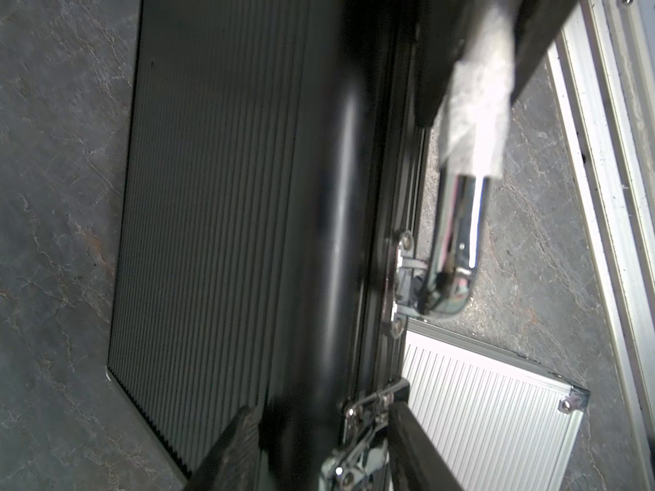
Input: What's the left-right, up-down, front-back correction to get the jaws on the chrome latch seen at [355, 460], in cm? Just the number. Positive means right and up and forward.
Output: (+0.9, -0.1, -1.0)
